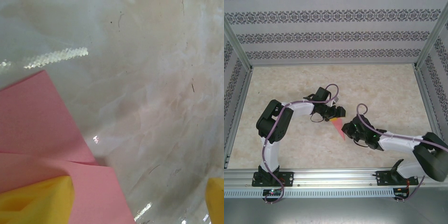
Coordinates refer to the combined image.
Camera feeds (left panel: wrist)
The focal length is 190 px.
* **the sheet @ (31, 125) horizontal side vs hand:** left
